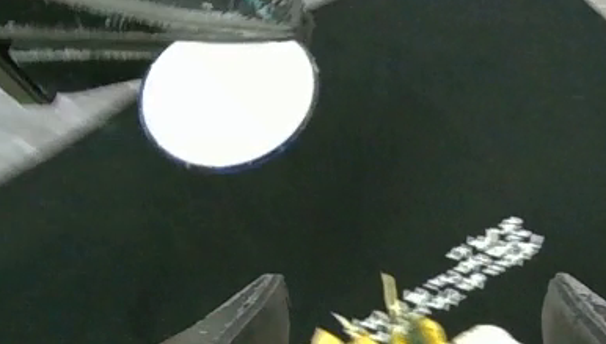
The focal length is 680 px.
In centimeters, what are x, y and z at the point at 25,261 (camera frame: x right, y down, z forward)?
(-15.5, 5.2, 41.7)

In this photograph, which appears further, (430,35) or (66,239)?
(430,35)

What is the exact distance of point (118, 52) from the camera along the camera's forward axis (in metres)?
0.19

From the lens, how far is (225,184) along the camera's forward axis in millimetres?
424

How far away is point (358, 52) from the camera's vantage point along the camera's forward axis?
1.536 ft

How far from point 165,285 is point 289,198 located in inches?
3.33

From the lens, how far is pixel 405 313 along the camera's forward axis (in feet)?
1.17

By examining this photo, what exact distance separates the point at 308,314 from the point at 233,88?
22.0 centimetres

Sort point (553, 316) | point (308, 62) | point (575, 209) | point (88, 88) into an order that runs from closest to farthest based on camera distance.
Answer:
point (553, 316)
point (308, 62)
point (88, 88)
point (575, 209)

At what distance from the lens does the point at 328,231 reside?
393mm

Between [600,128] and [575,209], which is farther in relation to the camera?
[600,128]

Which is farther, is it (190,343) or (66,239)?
(66,239)

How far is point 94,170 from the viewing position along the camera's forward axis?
1.465ft

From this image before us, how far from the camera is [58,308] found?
395mm

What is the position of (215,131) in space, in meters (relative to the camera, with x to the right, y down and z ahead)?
(-0.019, -0.009, 0.165)

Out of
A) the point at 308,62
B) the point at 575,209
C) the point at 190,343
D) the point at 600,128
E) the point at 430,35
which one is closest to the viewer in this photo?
the point at 190,343

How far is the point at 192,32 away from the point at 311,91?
33 mm

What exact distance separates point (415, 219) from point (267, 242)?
85mm

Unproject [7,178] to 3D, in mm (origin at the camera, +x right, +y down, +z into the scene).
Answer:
(-180, 5, 457)

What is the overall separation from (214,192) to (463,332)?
0.17 m

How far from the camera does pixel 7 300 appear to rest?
405mm

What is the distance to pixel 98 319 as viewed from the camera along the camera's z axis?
0.39 metres

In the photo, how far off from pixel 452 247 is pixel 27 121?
0.30 meters
